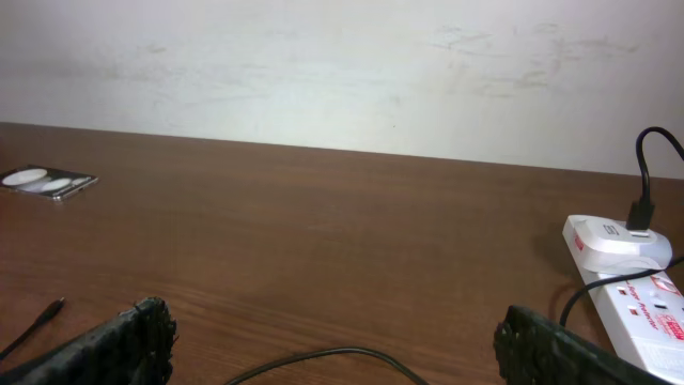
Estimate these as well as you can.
* **pixel (315, 173) z distance from camera:** 565 mm
* **pixel (193, 220) distance from viewpoint:** 449 mm
* **pixel (344, 143) distance from viewpoint:** 642 mm
